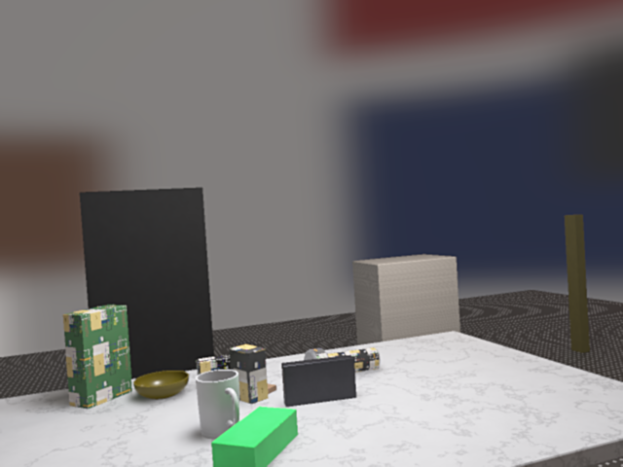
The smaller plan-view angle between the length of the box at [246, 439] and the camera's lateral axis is 68 deg.
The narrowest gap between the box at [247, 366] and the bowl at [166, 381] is 115 mm.
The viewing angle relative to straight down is 89 deg.
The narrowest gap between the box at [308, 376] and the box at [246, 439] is 124 mm.
